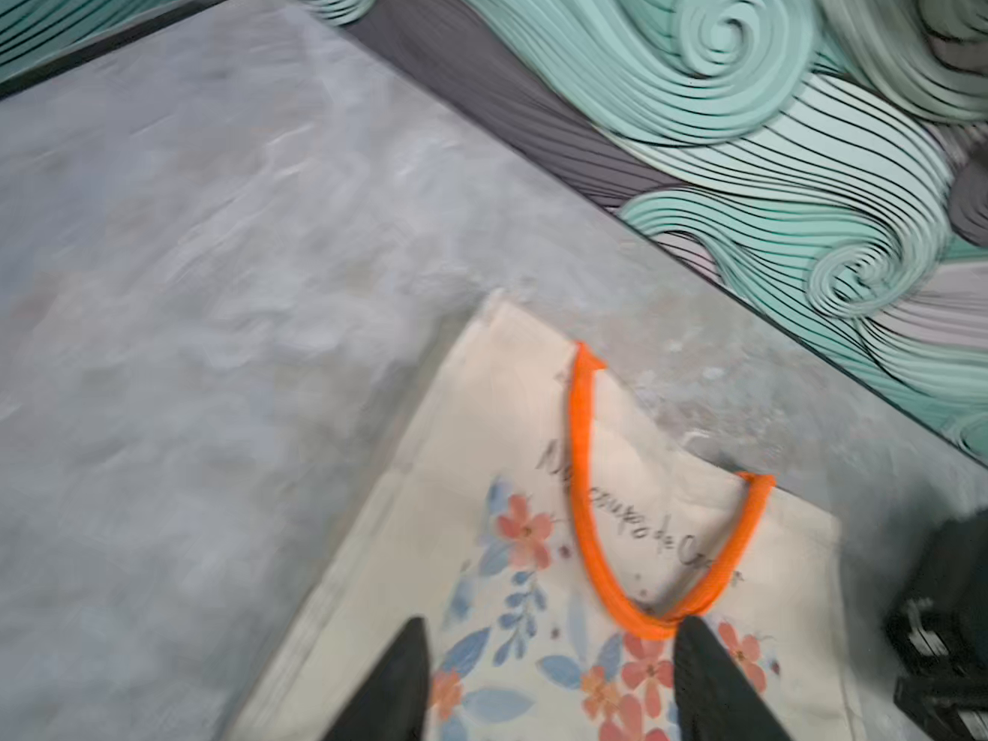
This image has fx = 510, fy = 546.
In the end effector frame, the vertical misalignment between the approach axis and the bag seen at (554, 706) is 180 mm down.
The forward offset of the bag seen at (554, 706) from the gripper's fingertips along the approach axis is 88 mm.
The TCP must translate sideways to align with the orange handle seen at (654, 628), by 59 mm right.
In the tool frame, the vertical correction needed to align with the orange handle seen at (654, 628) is 185 mm down.
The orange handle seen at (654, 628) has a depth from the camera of 296 mm.
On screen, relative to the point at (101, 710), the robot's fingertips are higher.
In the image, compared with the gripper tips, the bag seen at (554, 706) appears lower.
